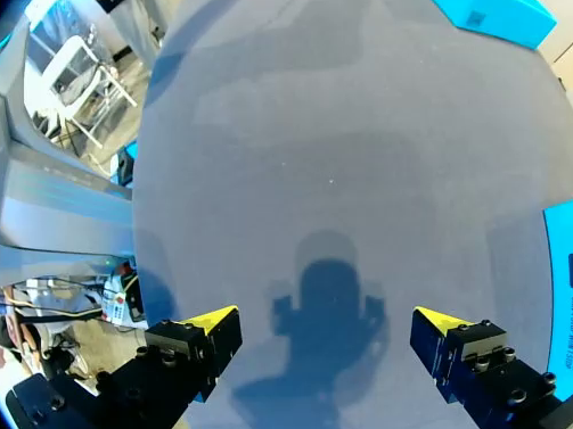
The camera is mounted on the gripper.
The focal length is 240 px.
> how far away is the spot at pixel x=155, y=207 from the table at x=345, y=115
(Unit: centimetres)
29.8
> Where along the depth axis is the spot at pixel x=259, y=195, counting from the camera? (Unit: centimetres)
29.3
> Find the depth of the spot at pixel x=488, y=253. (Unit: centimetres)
22.8
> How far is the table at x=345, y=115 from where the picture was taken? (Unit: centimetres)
29.1
